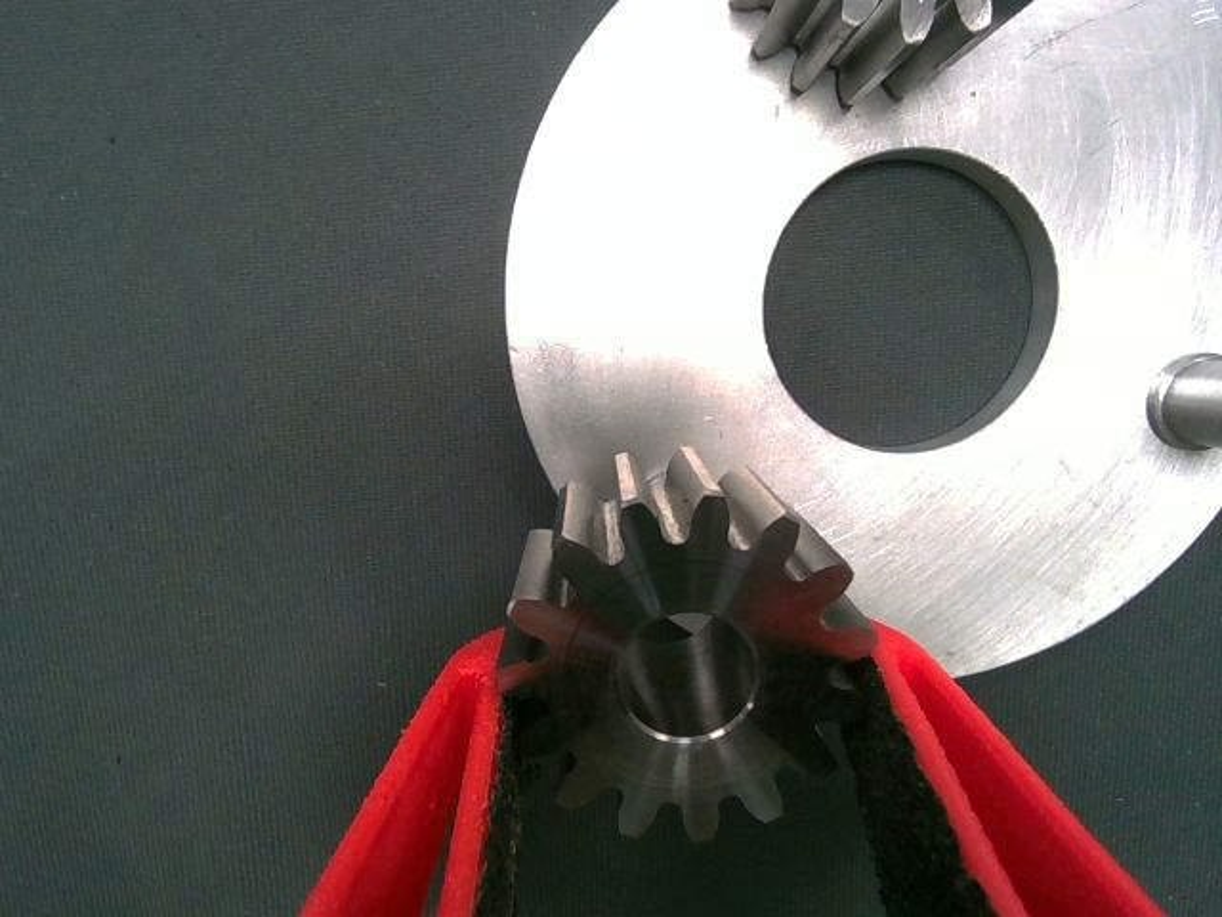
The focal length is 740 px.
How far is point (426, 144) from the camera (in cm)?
12.3
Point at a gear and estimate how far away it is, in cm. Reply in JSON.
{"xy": [659, 581], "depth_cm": 7.7}
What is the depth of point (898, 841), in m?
0.07
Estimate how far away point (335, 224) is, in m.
0.12
